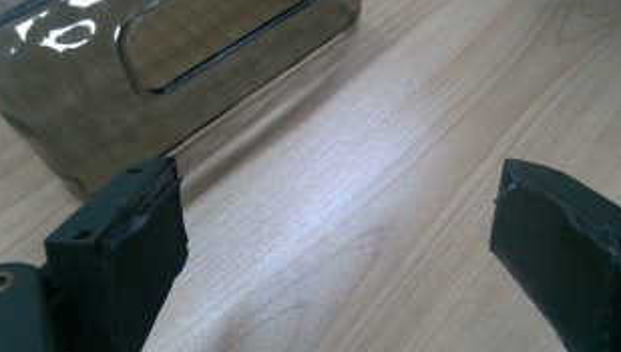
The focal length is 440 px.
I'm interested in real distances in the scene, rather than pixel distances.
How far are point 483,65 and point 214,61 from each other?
125mm

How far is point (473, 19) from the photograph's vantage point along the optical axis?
22.1 cm

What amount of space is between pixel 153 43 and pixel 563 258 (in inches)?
7.21

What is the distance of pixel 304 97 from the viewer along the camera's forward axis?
0.19 meters

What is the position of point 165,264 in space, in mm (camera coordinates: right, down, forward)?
(-32, 19, 95)

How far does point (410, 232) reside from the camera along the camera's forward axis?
15.9 centimetres

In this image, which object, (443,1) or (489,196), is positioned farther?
(443,1)

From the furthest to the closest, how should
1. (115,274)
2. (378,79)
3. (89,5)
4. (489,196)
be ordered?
(378,79) → (489,196) → (89,5) → (115,274)

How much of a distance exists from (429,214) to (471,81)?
0.07 meters

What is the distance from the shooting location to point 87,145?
136 millimetres

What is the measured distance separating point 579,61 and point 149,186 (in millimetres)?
209

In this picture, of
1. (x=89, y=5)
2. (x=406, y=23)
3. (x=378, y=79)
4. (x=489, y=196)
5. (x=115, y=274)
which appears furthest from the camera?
(x=406, y=23)

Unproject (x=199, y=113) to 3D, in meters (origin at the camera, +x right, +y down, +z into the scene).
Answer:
(-0.042, -0.024, 0.168)

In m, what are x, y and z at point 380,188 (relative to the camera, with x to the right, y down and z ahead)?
(0.027, 0.005, 0.168)

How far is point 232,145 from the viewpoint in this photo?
0.17m

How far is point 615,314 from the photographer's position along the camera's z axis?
73 mm

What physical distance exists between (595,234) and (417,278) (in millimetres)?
79

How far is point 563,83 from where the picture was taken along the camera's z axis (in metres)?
0.20

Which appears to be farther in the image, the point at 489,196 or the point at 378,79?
the point at 378,79

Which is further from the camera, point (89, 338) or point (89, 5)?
point (89, 5)

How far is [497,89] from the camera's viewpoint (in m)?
0.20

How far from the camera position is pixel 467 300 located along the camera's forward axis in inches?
5.77

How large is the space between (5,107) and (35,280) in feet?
0.21
